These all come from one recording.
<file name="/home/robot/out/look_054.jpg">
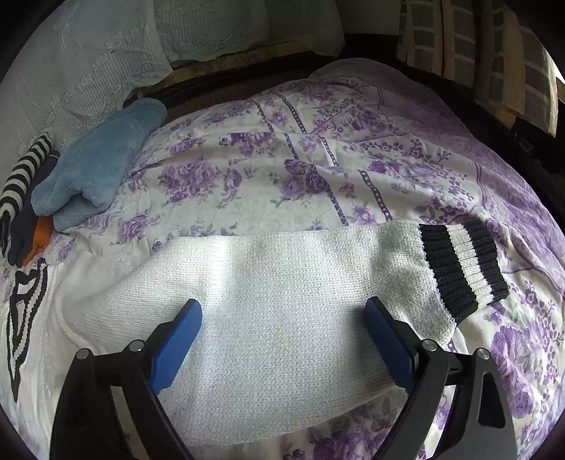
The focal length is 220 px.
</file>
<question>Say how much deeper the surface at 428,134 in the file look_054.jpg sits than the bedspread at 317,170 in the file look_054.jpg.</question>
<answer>3.1 cm.</answer>
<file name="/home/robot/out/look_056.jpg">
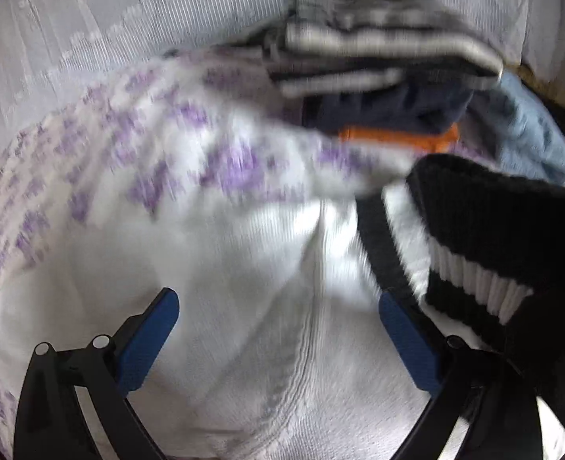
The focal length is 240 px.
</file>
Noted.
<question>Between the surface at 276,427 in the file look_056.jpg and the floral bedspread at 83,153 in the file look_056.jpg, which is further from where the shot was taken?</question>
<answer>The floral bedspread at 83,153 in the file look_056.jpg.</answer>
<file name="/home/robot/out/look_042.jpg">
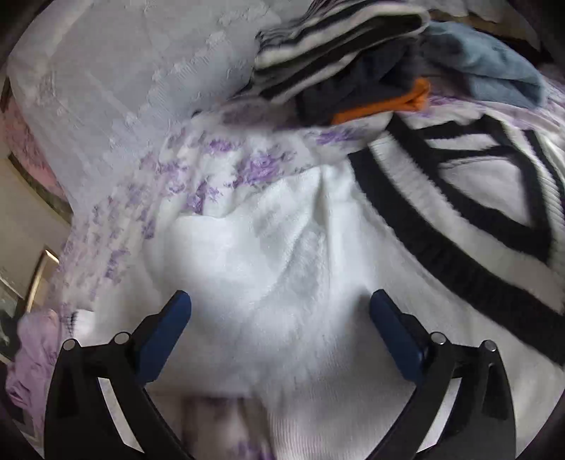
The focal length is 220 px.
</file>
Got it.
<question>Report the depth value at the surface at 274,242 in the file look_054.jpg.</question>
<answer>13.5 cm.</answer>
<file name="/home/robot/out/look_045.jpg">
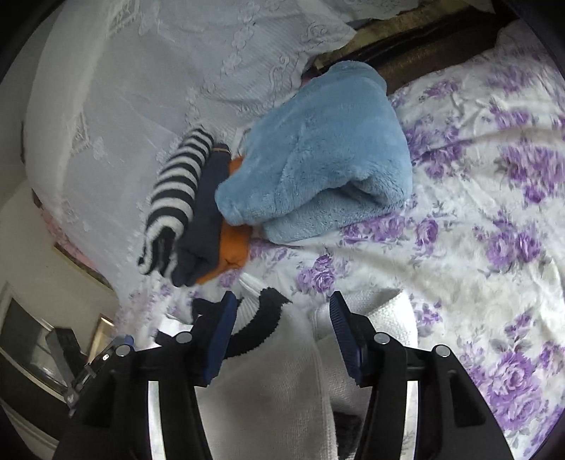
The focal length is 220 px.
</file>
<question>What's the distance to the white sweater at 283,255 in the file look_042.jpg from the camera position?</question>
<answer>14.4 cm.</answer>
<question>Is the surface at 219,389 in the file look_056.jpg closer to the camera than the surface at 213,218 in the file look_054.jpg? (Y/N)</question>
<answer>Y.</answer>
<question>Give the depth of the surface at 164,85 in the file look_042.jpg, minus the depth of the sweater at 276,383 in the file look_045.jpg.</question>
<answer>30.3 cm.</answer>
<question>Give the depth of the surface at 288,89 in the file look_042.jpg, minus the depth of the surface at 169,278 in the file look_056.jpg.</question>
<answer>6.3 cm.</answer>
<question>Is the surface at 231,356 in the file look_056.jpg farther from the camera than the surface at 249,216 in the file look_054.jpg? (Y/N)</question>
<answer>N.</answer>
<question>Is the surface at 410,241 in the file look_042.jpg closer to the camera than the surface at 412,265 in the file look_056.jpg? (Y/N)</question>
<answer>Y.</answer>
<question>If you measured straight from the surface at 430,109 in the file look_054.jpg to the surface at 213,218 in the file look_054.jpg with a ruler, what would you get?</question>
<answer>31.1 cm.</answer>
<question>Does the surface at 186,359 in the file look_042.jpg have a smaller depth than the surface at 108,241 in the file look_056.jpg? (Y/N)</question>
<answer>Y.</answer>
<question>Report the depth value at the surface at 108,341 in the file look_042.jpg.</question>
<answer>15.7 cm.</answer>
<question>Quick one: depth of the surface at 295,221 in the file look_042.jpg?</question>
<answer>15.5 cm.</answer>
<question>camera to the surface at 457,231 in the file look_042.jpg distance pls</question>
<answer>9.9 cm.</answer>
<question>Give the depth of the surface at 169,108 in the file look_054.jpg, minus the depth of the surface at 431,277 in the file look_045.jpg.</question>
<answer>28.3 cm.</answer>
